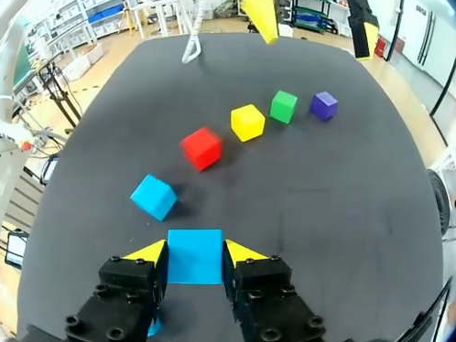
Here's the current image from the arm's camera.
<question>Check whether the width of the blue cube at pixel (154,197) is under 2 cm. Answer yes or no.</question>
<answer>No.</answer>
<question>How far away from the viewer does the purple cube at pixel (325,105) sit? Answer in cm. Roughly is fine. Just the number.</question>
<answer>22</answer>
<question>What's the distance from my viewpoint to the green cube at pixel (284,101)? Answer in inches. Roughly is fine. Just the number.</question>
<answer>9</answer>
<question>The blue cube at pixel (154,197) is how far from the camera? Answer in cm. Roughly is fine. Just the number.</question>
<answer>17</answer>
